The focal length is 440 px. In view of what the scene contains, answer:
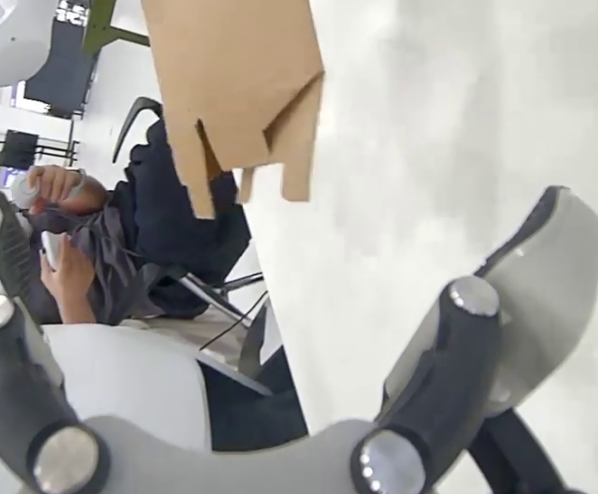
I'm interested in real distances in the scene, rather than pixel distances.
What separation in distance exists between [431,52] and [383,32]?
0.193 feet

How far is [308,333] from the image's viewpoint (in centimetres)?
40.9

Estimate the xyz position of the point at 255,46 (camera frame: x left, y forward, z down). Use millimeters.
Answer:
(21, 196, -98)

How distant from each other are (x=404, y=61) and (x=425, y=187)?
9.8cm

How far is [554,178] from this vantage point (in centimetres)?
22.4

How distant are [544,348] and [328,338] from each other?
31.0cm

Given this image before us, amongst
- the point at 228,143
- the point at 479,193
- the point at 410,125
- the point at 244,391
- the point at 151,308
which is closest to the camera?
the point at 228,143

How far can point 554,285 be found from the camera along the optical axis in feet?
0.272

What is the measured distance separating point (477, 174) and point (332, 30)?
214 mm

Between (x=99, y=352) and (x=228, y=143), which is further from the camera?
(x=99, y=352)

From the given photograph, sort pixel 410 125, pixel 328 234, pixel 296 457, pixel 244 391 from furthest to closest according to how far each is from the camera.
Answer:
pixel 244 391 > pixel 328 234 > pixel 410 125 > pixel 296 457

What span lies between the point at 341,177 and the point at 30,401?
0.327m

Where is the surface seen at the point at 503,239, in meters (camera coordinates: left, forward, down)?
(-0.112, 0.249, -0.005)

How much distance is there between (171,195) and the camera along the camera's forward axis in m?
0.759

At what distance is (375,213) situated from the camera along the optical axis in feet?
1.111

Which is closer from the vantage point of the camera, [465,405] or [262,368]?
[465,405]

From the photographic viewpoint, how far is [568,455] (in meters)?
0.222

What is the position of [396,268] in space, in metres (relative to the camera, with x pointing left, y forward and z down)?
(-0.067, 0.320, 0.013)

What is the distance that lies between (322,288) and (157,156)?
0.486 metres

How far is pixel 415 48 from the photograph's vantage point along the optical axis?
0.983 ft

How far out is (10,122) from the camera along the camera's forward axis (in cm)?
474.8

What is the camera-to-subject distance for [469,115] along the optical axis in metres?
0.264

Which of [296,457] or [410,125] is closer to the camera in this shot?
[296,457]
